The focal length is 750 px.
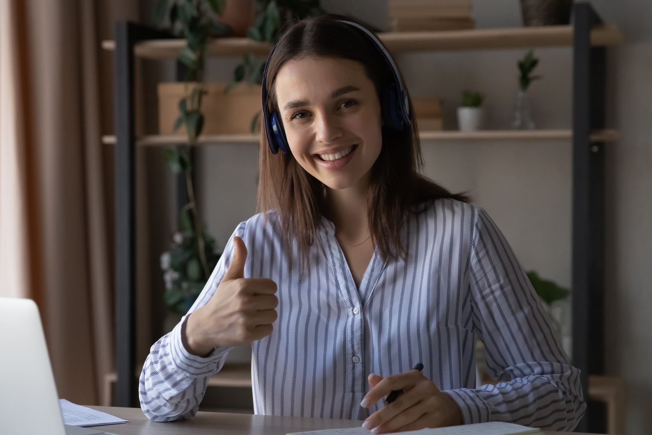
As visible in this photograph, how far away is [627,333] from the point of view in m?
2.54

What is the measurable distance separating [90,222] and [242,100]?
708mm

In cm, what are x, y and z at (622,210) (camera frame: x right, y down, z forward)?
(100, -2, 252)

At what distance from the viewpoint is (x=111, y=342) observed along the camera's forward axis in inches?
106

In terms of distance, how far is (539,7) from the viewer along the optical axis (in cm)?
230

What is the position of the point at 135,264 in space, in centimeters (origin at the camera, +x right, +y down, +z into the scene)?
(-63, 16, 247)

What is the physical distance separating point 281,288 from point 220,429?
365 millimetres

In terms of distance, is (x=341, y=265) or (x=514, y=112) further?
(x=514, y=112)

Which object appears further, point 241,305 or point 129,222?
point 129,222

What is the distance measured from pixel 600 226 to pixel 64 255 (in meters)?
1.80

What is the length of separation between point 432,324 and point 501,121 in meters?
1.44

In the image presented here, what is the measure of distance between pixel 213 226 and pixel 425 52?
101cm

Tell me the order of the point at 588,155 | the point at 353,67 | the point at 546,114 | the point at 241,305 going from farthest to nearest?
the point at 546,114, the point at 588,155, the point at 353,67, the point at 241,305

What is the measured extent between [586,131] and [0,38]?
179 centimetres

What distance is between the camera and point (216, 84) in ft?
8.34

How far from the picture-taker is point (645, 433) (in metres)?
2.51

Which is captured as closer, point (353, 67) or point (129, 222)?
point (353, 67)

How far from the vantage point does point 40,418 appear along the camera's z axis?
792 mm

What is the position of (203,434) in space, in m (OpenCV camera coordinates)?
(-0.18, 0.31, 1.08)

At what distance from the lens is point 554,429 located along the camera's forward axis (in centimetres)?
118

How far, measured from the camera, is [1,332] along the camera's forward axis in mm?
799

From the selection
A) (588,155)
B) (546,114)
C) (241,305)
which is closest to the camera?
(241,305)

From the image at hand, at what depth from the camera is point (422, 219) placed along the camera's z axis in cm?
143
